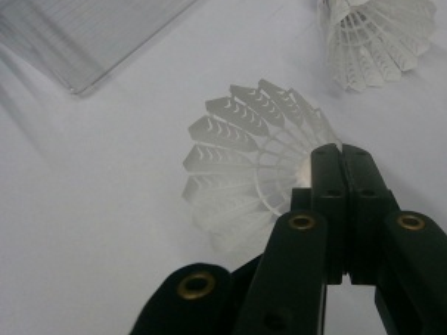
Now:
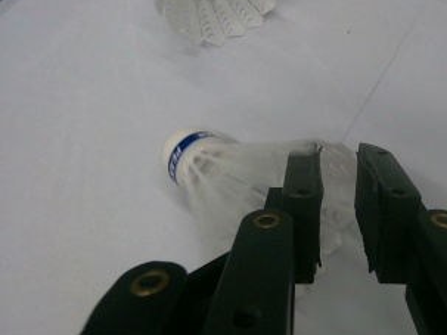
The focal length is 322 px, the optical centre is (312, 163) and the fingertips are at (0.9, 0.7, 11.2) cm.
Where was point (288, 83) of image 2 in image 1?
[421, 139]
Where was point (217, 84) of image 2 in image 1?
[357, 128]
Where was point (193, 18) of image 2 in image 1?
[342, 65]
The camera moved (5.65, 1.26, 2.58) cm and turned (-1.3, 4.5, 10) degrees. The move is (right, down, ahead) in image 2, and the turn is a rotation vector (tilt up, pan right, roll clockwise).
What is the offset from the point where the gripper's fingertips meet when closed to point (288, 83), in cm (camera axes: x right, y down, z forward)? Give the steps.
Same point in image 1: (421, 139)
Lens distortion: small
With the camera's turn undone = (421, 139) rotated by (1.3, -4.5, -10) degrees = (388, 116)
Shift in x = 388 - 288 = 100 px
Pixels from centre = 388 - 312 = 76 px
Depth = (focal length * move right - pixels from centre * move ahead) / shift = (322 * 5.65 - 76 * 2.58) / 100 = (1819.3 - 196.08) / 100 = 1623.22 / 100 = 16.2 cm
Right of the camera = (x - centre x) * depth / focal length = (288 - 312) * 16.2 / 322 = -1.2 cm
Down from the camera = (y - centre y) * depth / focal length = (83 - 163) * 16.2 / 322 = -4.0 cm
Offset = (right, down, depth) - fingertips = (-1.2, -4.0, 16.2) - (0.9, 0.7, 11.2) = (-2.1, -4.7, 5.0) cm
Between the fingers? no
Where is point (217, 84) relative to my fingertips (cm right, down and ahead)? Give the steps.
Same point in image 1: (357, 128)
Lens distortion: small
With the camera's turn undone = (357, 128) rotated by (1.3, -4.5, -10) degrees = (324, 116)
Shift in x = 324 - 217 = 107 px
Pixels from centre = 324 - 312 = 12 px
Depth = (focal length * move right - pixels from centre * move ahead) / shift = (322 * 5.65 - 12 * 2.58) / 107 = (1819.3 - 30.96) / 107 = 1788.34 / 107 = 16.7 cm
Right of the camera = (x - centre x) * depth / focal length = (217 - 312) * 16.7 / 322 = -4.9 cm
Down from the camera = (y - centre y) * depth / focal length = (84 - 163) * 16.7 / 322 = -4.1 cm
Offset = (right, down, depth) - fingertips = (-4.9, -4.1, 16.7) - (0.9, 0.7, 11.2) = (-5.8, -4.8, 5.5) cm
Between the fingers? no
